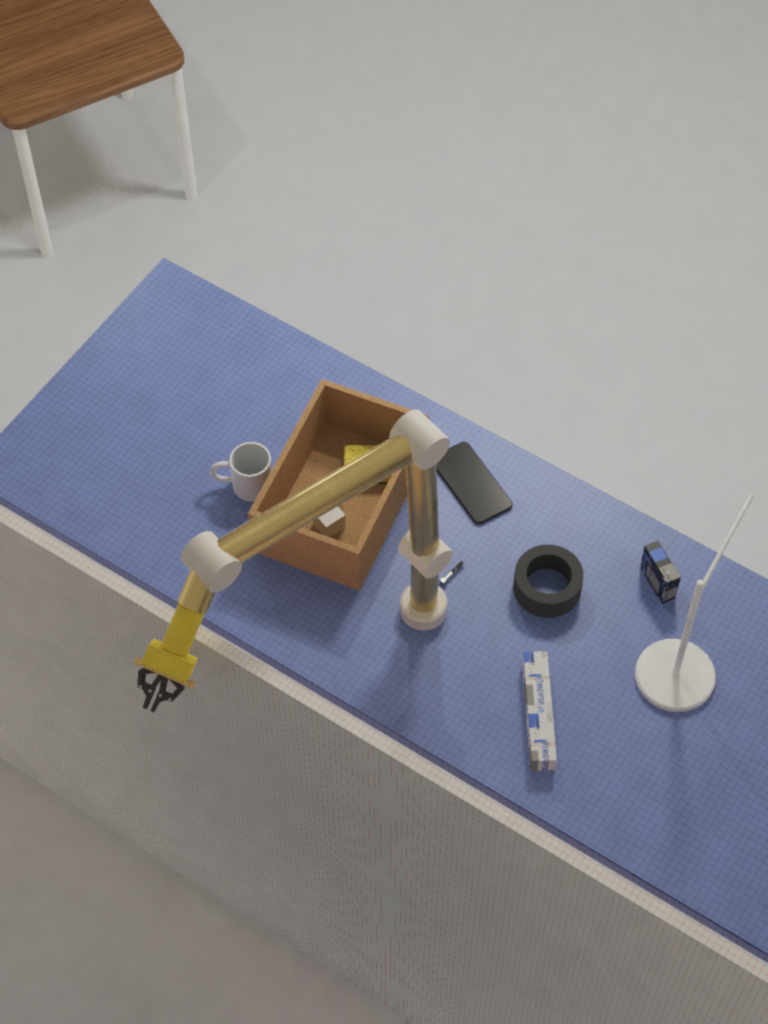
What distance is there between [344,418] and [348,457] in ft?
0.27

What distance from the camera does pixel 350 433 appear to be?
3397 mm

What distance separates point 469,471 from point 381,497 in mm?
227

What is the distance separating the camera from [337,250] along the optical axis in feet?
15.05

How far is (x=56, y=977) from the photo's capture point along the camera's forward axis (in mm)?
3637

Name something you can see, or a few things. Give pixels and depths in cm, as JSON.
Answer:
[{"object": "mug", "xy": [246, 469], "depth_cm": 335.5}, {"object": "block", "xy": [331, 522], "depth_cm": 325.1}]

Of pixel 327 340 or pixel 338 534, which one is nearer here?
pixel 338 534

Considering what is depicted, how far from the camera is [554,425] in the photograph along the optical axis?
14.158 feet

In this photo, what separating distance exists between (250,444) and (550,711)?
0.70 meters

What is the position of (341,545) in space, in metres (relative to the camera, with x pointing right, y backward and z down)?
(-0.069, -3.137, 0.055)

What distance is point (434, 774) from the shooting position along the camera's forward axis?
2644mm

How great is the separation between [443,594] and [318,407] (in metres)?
0.41

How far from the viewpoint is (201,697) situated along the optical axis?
292.7 cm

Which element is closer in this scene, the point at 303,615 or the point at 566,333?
the point at 303,615

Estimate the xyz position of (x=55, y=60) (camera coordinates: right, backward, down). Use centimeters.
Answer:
(-73.4, -428.7, -100.9)

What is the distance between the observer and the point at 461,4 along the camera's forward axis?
5.03m

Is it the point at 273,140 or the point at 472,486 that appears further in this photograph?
the point at 273,140

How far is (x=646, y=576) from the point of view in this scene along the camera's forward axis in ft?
10.62
